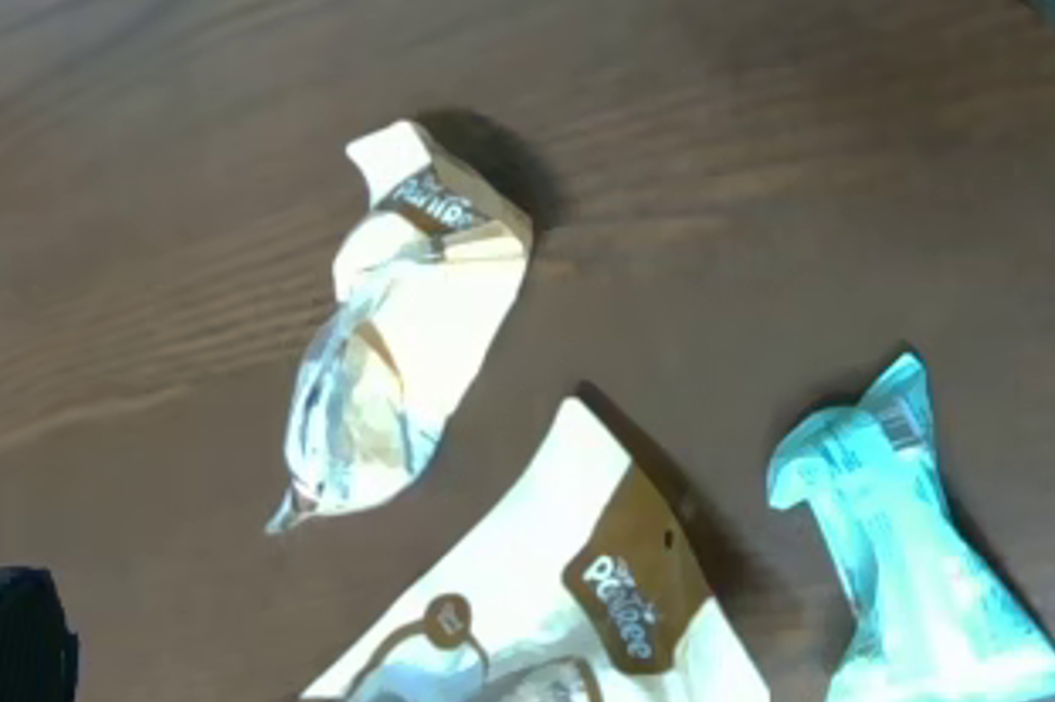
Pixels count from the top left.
The teal packet located at <954, 656> appears at a camera distance of 37.5 cm.
Tip to tip, the cream packet located at <432, 259> measures about 16.0 cm.
